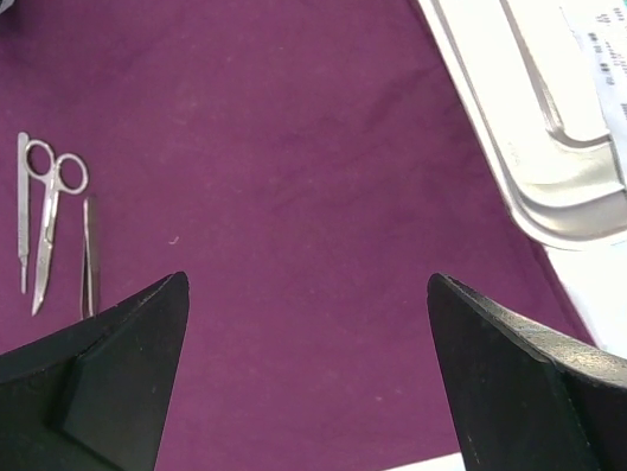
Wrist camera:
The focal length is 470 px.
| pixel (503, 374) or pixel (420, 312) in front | pixel (503, 374) |
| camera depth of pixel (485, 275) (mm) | 252 |
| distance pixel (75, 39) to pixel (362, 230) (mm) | 214 |
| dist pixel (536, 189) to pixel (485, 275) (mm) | 52 |
